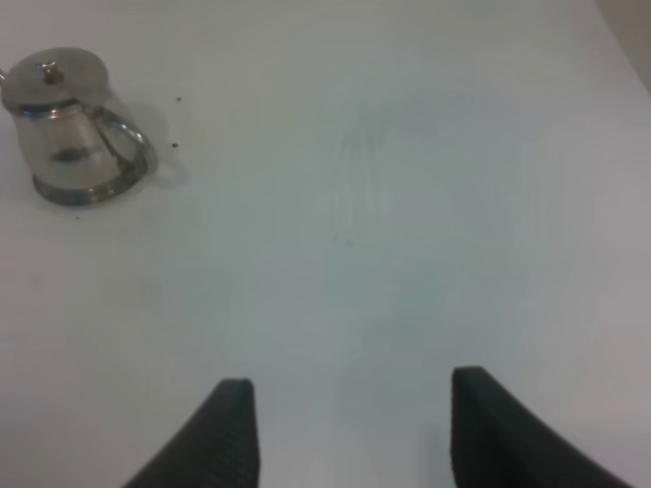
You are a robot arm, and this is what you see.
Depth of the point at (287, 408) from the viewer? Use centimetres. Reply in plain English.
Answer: Depth: 37.9 cm.
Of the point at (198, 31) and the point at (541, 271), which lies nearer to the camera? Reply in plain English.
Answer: The closer one is the point at (541, 271).
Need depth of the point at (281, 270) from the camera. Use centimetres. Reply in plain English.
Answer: Estimated at 43.7 cm.
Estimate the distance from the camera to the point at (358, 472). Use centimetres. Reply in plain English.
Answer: 35.6 cm or so.
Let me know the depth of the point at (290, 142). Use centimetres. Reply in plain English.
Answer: Its depth is about 51.8 cm.
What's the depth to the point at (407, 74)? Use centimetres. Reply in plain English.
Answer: It's about 56.9 cm away.
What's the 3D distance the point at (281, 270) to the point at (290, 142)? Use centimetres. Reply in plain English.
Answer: Close to 13.1 cm.
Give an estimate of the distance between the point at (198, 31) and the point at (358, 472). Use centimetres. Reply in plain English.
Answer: About 45.2 cm.
